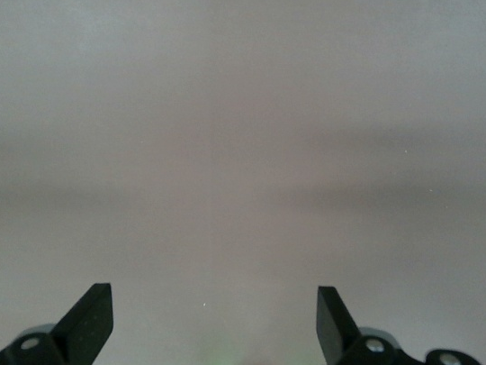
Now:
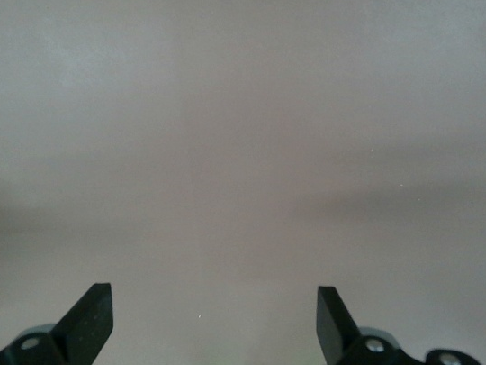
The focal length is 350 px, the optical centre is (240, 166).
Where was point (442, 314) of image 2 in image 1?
[450, 322]
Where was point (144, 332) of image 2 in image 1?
[144, 315]
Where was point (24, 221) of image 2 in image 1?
[26, 191]
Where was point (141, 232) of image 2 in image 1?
[151, 215]
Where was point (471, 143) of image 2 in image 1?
out of view
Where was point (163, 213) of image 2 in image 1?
[176, 196]
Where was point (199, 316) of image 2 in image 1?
[203, 304]
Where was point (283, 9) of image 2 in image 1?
out of view
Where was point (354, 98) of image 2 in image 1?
[394, 94]
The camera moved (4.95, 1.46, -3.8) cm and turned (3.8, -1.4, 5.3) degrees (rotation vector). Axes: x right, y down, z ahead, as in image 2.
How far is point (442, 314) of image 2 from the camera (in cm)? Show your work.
In image 1: (450, 322)
Lens distortion: small
With the camera's turn undone = (450, 322) rotated by (-3.8, 1.4, -5.3) degrees = (484, 332)
Parallax in x = 484 - 442 = 42 px
Pixels from centre = 484 - 240 = 244 px
Depth = (focal length * move right - pixels from centre * move ahead) / parallax = (350 * 4.95 - 244 * (-3.8)) / 42 = (1732.5 - (-927.2)) / 42 = 2659.7 / 42 = 63.3 cm
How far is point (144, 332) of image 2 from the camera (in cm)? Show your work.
In image 1: (144, 315)
Lens distortion: small
With the camera's turn undone = (144, 315) rotated by (-3.8, 1.4, -5.3) degrees = (166, 350)
Parallax in x = 166 - 144 = 22 px
Pixels from centre = 166 - 240 = -74 px
Depth = (focal length * move right - pixels from centre * move ahead) / parallax = (350 * 4.95 - (-74) * (-3.8)) / 22 = (1732.5 - 281.2) / 22 = 1451.3 / 22 = 66.0 cm
